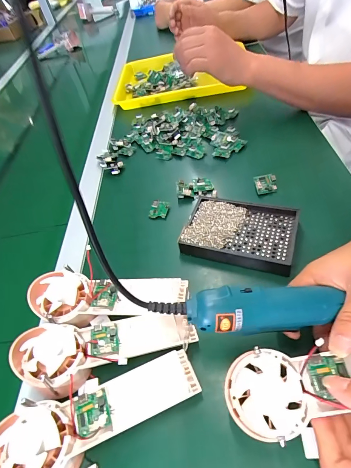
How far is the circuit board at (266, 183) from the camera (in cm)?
42.0
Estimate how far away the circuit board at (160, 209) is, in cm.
43.0
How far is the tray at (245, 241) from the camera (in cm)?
37.0
